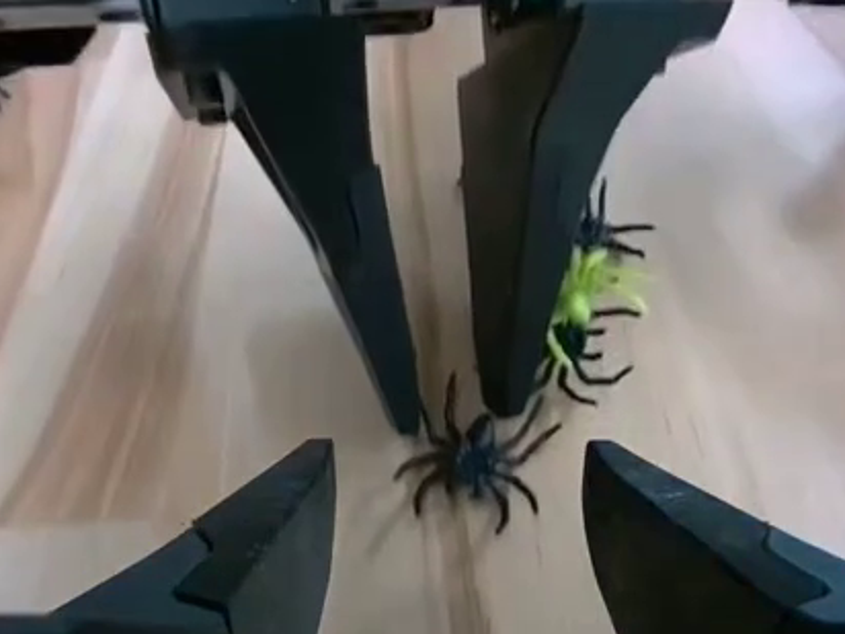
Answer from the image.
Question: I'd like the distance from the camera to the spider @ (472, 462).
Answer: roughly 13 cm

